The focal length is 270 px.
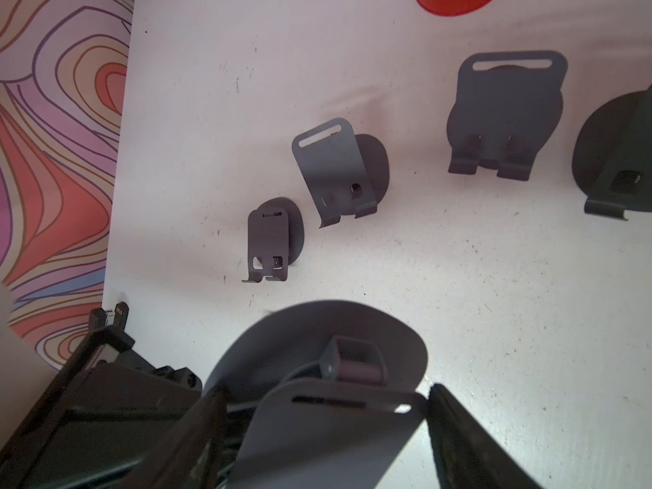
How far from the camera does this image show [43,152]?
1.649ft

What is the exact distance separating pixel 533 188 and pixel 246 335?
26.0 centimetres

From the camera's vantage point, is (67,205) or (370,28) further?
(67,205)

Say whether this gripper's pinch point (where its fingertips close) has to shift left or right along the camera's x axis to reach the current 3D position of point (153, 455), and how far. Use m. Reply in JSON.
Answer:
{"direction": "left", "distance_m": 0.043}

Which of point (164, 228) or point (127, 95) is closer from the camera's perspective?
point (164, 228)

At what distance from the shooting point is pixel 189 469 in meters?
0.07

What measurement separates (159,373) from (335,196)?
0.20 m

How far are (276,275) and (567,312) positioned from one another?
281 millimetres

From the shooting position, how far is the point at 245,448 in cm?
9.1

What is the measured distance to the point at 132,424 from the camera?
106 millimetres

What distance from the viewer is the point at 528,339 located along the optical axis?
23.1 cm

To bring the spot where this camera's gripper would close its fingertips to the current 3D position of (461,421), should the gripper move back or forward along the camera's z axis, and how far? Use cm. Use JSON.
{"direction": "back", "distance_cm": 2.1}

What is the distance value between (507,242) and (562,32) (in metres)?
0.17

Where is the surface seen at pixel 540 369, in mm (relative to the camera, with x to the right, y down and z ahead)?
(179, 97, 226)

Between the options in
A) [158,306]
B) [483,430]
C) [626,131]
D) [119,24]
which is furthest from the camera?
[119,24]

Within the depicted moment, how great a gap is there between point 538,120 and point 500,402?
215 millimetres

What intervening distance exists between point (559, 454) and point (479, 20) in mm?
361

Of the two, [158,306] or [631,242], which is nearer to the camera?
[631,242]

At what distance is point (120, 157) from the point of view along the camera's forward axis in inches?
21.31

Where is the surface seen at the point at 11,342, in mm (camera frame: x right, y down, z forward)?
(-120, 35, 106)

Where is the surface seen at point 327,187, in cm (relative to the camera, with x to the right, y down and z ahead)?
(0.2, -5.2, 26.8)

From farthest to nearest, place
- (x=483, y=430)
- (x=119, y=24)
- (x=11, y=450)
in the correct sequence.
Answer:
1. (x=119, y=24)
2. (x=11, y=450)
3. (x=483, y=430)

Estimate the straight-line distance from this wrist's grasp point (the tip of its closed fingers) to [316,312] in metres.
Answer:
0.03

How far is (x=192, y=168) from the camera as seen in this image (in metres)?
0.44

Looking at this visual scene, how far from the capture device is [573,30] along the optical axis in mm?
225

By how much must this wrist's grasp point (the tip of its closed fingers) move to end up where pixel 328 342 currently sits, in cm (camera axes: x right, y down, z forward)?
(-0.1, -2.0, -0.3)

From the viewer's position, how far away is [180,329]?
43.9 centimetres
